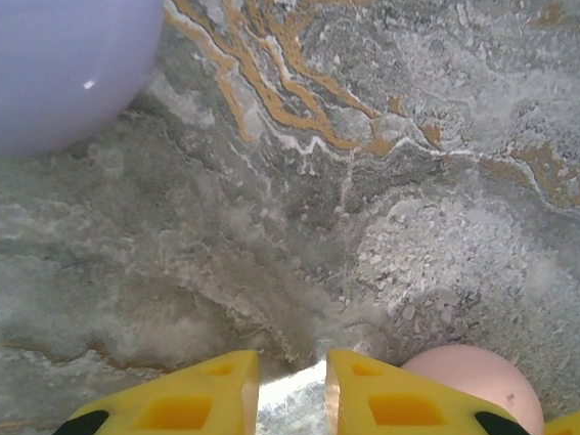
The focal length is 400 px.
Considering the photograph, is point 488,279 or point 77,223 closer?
point 77,223

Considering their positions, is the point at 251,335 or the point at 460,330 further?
the point at 460,330

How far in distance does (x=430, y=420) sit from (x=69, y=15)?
83 millimetres

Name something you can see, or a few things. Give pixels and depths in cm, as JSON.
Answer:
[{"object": "lilac case", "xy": [45, 56], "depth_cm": 5.5}]

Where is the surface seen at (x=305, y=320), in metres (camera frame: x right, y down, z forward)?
(0.004, 0.025, 0.096)

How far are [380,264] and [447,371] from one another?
1.18 inches

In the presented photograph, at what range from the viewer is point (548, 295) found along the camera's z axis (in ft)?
0.409

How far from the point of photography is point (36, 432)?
3.12 inches

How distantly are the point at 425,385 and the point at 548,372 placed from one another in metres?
0.088

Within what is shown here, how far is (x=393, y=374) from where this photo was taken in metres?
0.075

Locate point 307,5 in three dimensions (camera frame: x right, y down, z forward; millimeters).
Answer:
(4, -45, 85)

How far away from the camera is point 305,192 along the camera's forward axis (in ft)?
0.300

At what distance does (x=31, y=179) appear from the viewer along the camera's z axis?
2.85 inches

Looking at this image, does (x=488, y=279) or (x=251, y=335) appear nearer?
(x=251, y=335)

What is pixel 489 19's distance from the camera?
0.101m

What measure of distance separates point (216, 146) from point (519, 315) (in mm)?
103

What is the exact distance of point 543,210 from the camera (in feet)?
0.388

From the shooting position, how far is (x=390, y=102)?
9.5 centimetres
